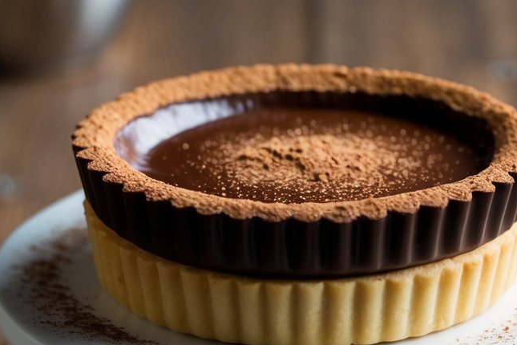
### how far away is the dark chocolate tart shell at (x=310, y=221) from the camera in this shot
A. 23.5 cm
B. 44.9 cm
B

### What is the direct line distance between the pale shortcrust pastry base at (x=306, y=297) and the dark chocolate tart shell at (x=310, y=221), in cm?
2.2 cm

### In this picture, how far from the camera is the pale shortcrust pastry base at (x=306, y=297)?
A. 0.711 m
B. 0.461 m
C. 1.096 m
B

